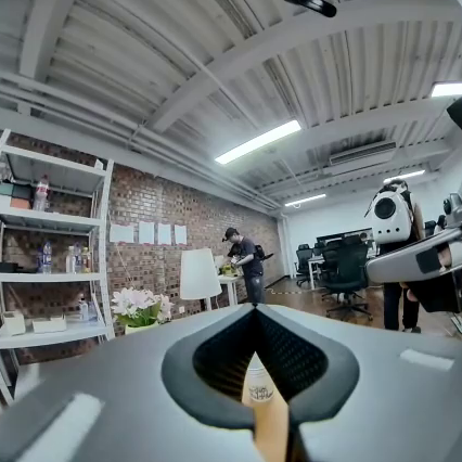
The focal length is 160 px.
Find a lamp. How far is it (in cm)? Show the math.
Position in the image: (199, 277)
Endpoints: (201, 249), (201, 298)
Size in the image = 298 - 249 = 49 px
Actual size ≈ 16.8 cm
Distance = focal length · actual size / size in the image = 160 · 16.8 / 49 = 54.9 cm
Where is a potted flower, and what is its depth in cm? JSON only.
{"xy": [140, 310], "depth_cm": 42.3}
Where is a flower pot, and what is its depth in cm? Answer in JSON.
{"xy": [128, 329], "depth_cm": 38.7}
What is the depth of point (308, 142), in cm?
239.9
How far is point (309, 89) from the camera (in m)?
1.675
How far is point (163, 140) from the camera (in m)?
1.778
